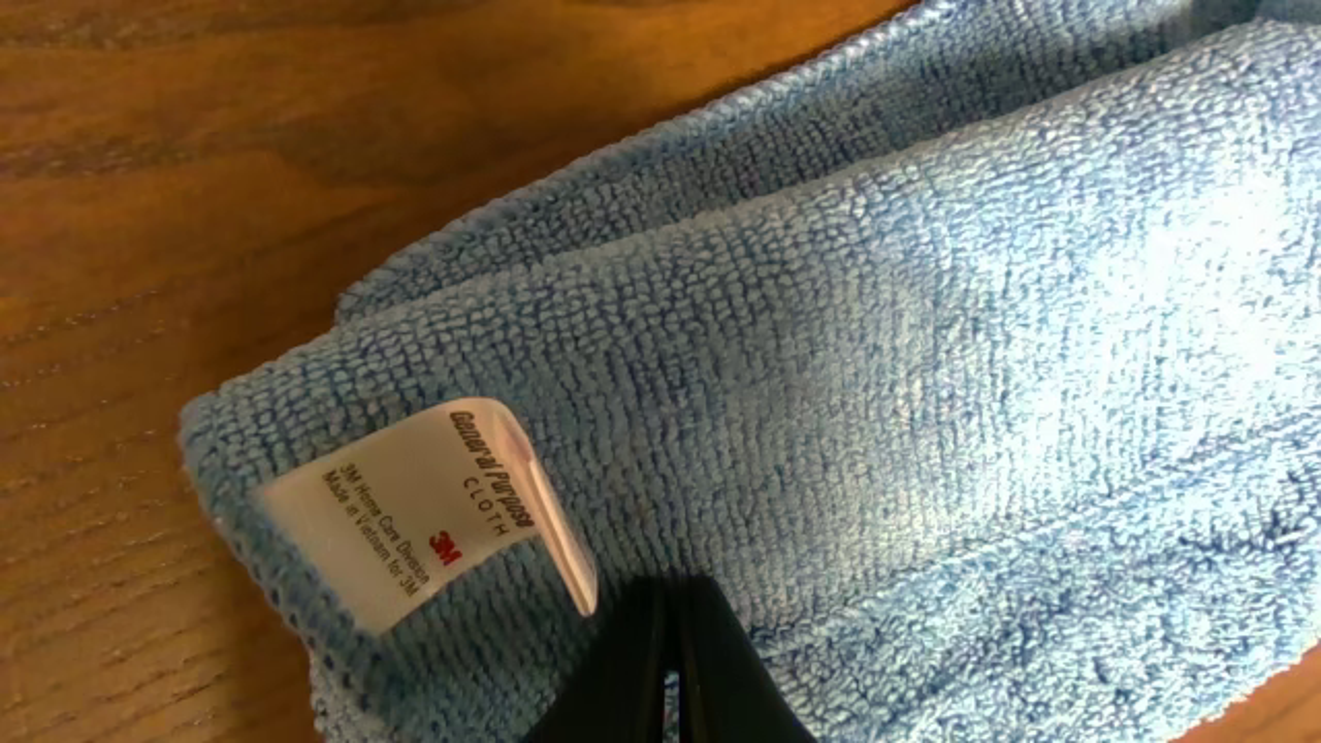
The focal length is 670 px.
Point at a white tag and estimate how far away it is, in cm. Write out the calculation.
Position in the image: (415, 502)
Edge pixels: (335, 590), (551, 491)
Size in pixels = sqrt((551 - 335)^2 + (590 - 491)^2) = 238 px
Real size: about 2.8 cm
Depth = focal length * real size / size in pixels = 670 * 2.8 / 238 = 7.9 cm
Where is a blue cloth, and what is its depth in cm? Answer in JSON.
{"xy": [888, 329], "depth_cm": 8.8}
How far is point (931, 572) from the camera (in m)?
0.10
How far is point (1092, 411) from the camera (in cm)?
9.8
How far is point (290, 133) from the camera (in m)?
0.09
